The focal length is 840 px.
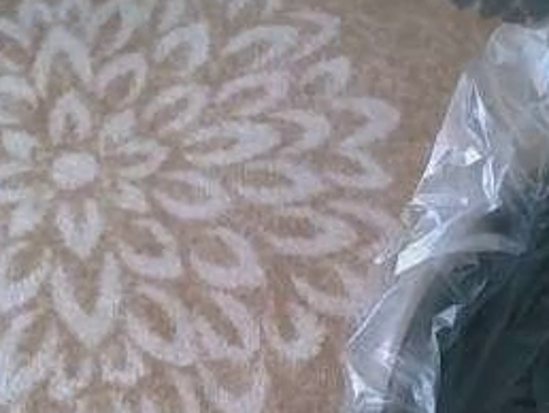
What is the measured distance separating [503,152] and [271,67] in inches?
17.80

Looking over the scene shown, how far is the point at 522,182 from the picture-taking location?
18.7 cm

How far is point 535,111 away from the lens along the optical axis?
0.194 metres

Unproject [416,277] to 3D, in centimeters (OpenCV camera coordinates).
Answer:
(3.1, 1.5, 17.9)

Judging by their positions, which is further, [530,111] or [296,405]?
[296,405]

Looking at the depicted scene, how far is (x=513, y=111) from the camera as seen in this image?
196mm

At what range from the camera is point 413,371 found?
17.1 cm

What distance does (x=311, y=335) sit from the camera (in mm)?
514

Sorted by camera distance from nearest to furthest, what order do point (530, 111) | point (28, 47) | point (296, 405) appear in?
1. point (530, 111)
2. point (296, 405)
3. point (28, 47)

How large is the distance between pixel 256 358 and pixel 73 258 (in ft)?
0.449

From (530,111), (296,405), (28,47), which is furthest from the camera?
(28,47)

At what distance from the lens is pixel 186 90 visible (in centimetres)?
61.9

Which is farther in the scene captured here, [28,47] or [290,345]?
[28,47]

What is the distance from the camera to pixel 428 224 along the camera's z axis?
7.39 inches

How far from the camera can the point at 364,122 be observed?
0.602 m

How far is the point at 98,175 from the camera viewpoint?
1.906 ft

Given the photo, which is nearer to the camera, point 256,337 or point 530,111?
point 530,111

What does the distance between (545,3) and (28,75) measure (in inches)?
15.68

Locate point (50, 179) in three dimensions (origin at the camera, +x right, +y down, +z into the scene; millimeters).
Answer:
(-150, -17, 579)

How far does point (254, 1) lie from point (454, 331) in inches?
20.55

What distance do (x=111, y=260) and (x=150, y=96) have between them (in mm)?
135

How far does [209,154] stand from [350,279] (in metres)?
0.135

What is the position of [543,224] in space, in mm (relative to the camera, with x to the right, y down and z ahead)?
(63, 4, 193)
